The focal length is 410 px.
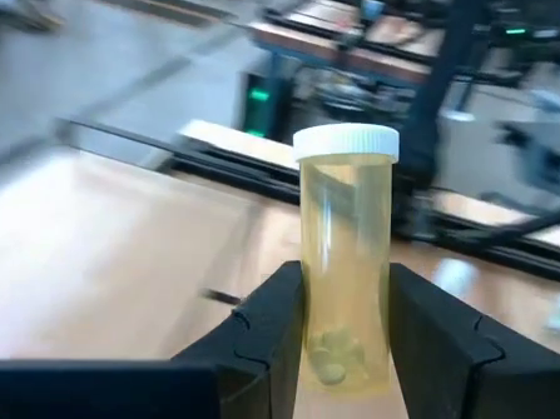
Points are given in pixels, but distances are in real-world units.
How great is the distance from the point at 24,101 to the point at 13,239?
2.649m

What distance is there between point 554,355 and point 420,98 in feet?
1.839

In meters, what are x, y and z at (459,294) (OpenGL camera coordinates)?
(0.231, -0.110, -0.504)

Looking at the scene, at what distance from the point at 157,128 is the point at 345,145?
258.7 centimetres

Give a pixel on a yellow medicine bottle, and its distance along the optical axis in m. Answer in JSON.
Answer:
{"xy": [346, 259], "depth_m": 0.093}

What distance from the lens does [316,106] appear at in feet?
8.361

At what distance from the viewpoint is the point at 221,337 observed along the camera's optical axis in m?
0.066

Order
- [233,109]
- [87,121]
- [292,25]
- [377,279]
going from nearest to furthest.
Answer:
[377,279], [292,25], [87,121], [233,109]

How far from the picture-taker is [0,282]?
280 mm

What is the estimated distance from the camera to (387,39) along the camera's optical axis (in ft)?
5.107

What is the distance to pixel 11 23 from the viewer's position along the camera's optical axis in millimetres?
3477

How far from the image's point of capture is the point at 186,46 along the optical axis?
3785mm

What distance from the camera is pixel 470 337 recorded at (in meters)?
0.063

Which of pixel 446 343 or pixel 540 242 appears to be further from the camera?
pixel 540 242

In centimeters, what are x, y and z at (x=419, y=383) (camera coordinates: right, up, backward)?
(2.7, -3.4, -7.6)

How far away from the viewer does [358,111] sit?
2.415 m

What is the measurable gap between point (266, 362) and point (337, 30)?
5.934 ft

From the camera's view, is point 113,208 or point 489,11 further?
point 489,11
